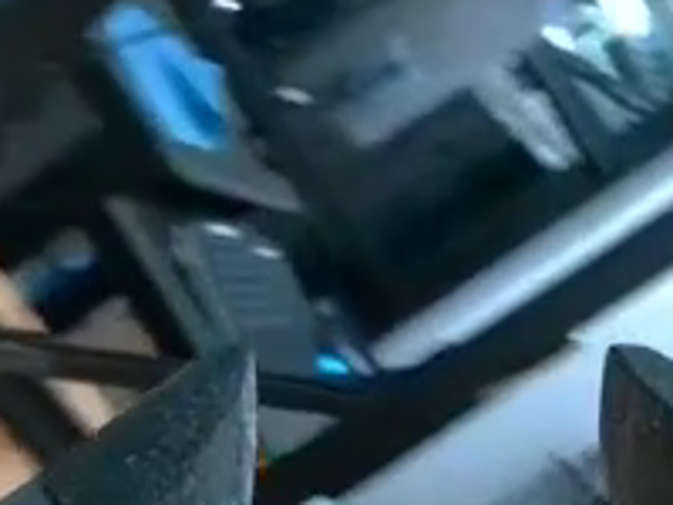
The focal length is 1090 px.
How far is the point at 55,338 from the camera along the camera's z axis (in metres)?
0.780

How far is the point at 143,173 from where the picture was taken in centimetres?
113.6

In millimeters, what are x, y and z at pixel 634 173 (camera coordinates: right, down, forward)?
(973, -263, 3569)

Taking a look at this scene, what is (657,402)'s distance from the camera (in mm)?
91

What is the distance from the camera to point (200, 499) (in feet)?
0.261

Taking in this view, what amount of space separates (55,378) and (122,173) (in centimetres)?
40.1

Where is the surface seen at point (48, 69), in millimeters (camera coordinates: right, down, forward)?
(-181, -116, 679)

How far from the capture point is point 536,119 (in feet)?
11.756

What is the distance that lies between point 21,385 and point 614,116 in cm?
304.7

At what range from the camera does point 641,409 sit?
0.094 meters

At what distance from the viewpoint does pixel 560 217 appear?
3596 mm

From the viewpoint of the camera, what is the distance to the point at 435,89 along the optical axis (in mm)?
1417

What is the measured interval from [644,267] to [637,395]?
0.679 meters

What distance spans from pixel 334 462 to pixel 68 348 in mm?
209

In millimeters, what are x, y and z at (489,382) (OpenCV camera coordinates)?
(108, 90, 776)

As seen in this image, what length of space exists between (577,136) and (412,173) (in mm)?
554

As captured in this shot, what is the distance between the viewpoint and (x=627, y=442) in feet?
0.321
